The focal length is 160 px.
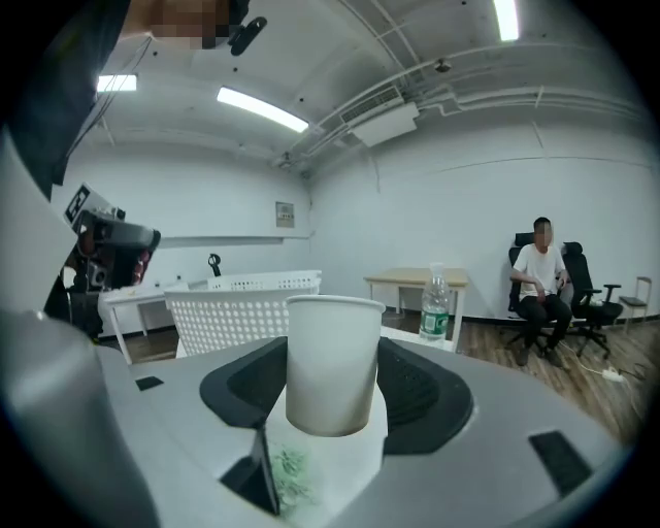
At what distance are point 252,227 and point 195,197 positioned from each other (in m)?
1.13

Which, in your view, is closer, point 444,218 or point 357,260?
point 444,218

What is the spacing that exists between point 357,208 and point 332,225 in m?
0.68

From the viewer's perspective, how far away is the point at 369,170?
254.2cm

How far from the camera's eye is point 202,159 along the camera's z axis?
6.408 feet

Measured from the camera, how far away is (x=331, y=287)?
345.5 centimetres

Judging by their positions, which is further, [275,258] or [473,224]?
[275,258]

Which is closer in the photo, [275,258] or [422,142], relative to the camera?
[422,142]

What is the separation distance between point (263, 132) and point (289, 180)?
1196mm

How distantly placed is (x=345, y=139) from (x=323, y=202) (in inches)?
55.63

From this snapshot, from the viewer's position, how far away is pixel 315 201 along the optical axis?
3.56 metres

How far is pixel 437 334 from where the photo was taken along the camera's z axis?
307mm

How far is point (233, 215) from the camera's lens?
2.47 meters

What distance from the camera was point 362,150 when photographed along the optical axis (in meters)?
2.57

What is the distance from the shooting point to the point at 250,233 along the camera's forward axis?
2.72 metres

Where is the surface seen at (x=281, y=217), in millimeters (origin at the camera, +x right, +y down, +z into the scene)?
(-1071, -996, 3167)

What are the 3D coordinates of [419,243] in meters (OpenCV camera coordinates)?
(1.317, -0.299, 2.155)

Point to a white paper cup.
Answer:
[333,344]
